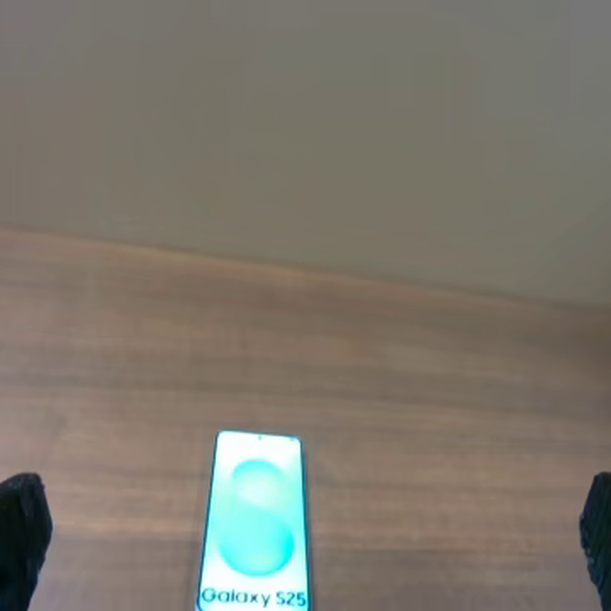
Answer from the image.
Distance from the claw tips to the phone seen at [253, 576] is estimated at 284 mm.
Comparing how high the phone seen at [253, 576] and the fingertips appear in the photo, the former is lower.
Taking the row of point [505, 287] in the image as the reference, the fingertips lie below it.
